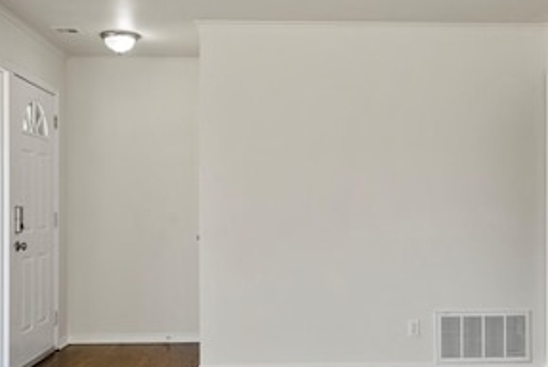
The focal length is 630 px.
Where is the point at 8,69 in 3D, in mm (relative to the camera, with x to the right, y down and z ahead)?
(-1846, -785, 4546)

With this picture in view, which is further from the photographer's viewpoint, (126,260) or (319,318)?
(126,260)

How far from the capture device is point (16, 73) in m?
4.69

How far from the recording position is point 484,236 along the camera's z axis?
181 inches

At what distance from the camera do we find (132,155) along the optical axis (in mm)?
5765

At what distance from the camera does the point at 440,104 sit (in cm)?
463

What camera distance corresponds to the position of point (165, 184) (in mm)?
5745

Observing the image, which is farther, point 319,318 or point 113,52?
point 113,52

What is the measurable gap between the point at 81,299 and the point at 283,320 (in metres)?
2.16

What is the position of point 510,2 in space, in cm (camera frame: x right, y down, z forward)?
(158, -119, 417)

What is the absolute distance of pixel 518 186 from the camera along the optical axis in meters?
4.62

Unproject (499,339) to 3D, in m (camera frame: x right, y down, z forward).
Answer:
(1.68, 1.16, 4.59)

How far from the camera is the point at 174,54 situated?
18.5ft

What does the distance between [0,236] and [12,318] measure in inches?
23.7

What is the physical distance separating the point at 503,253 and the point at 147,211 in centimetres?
307

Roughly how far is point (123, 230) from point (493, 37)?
3517 mm

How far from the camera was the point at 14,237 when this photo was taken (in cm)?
472

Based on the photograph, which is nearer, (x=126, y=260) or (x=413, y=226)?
(x=413, y=226)

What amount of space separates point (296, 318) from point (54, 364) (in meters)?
2.00

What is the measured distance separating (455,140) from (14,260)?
3.36 m

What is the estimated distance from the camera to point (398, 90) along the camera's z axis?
15.2 ft
